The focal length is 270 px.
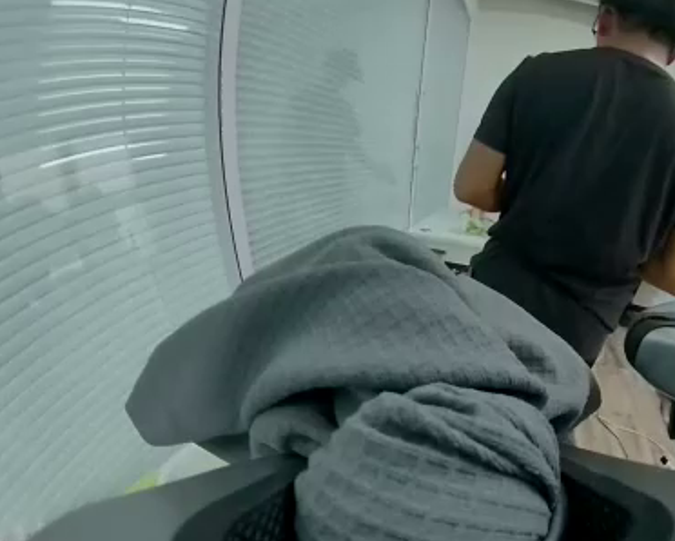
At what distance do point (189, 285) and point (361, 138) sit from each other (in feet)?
2.34

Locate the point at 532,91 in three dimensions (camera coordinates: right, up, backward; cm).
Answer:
(33.0, 35.8, -39.2)

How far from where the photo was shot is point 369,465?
52mm

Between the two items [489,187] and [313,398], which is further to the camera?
[489,187]

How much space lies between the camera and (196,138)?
1.600 feet

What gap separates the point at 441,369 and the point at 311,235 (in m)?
0.76

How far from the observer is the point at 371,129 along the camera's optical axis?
38.10 inches

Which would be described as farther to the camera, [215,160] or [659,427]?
[659,427]

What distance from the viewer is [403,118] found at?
118.0 centimetres

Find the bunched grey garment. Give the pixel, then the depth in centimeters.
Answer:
[394,373], 6.2 centimeters

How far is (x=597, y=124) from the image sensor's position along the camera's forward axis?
322 millimetres

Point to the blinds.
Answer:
[13, 211]

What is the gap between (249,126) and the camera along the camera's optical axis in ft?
1.84

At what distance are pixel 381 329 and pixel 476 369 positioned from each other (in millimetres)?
27

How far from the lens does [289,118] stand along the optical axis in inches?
25.43

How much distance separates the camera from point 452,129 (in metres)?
1.97

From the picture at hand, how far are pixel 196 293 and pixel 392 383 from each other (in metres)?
0.57

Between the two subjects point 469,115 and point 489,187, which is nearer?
point 489,187

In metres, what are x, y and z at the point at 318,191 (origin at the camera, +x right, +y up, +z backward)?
(-0.058, 0.223, -0.804)
